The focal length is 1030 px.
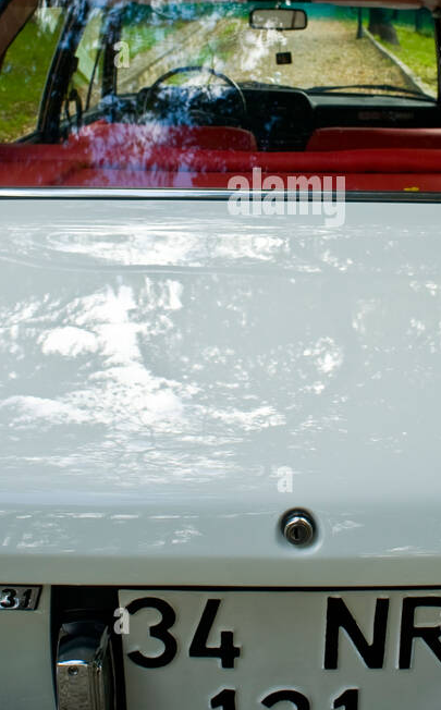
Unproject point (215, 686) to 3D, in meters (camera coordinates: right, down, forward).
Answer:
(-0.01, 0.42, 1.37)

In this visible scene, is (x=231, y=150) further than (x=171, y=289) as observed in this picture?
Yes

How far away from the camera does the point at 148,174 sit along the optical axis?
7.83ft

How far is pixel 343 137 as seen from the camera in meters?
2.73

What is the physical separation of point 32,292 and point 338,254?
0.57m

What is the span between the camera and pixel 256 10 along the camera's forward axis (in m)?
2.68

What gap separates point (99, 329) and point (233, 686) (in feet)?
1.92

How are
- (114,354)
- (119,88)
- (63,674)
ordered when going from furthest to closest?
(119,88), (114,354), (63,674)

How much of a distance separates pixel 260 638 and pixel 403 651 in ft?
0.60

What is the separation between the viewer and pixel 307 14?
2.79 metres

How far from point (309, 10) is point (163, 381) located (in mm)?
1629

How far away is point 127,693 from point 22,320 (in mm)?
621

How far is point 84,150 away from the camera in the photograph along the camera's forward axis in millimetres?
2502

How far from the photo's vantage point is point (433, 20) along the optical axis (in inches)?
123

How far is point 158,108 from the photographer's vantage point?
2703mm

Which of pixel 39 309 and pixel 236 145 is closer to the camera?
pixel 39 309

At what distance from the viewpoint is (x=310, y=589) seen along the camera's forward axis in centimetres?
131

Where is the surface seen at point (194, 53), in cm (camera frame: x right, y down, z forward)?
(-8, -86, 289)

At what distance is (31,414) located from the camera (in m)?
1.45

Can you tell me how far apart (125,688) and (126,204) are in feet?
3.83

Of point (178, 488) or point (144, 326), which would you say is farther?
point (144, 326)

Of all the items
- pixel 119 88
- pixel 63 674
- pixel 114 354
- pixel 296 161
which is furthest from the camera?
pixel 119 88

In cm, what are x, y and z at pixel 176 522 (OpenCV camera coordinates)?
(-5, 20, 129)
